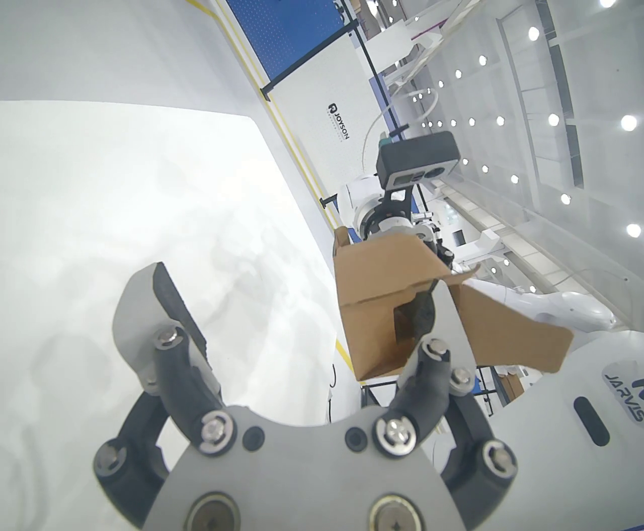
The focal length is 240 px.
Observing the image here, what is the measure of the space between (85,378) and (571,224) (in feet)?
20.61

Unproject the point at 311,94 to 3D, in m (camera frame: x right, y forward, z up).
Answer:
(0.042, 2.565, 1.913)

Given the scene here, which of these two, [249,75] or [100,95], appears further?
[249,75]

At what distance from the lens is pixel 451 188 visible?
6.21 metres

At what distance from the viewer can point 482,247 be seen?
17.207 ft

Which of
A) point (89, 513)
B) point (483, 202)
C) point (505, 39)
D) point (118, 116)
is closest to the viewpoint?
point (89, 513)

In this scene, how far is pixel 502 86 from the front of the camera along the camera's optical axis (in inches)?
161.90

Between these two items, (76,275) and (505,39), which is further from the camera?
(505,39)

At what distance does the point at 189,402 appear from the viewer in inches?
2.38

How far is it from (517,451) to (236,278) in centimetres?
51.4

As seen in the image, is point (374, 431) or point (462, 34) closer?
point (374, 431)

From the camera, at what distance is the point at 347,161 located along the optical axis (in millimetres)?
2800

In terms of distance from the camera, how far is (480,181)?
5.88 metres

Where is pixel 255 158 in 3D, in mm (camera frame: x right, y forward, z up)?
(-123, 558, 260)

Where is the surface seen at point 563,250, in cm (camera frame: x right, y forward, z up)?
(479.0, 420.7, 35.6)

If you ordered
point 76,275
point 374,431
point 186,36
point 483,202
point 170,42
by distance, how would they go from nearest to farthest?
point 374,431, point 76,275, point 170,42, point 186,36, point 483,202

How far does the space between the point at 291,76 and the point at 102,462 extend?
10.740 feet

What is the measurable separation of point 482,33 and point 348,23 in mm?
3809

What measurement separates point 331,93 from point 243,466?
3.14 meters

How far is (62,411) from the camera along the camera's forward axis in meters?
0.15

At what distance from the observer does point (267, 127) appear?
2.43m

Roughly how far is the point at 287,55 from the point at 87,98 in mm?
2343

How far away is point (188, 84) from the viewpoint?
1.49m
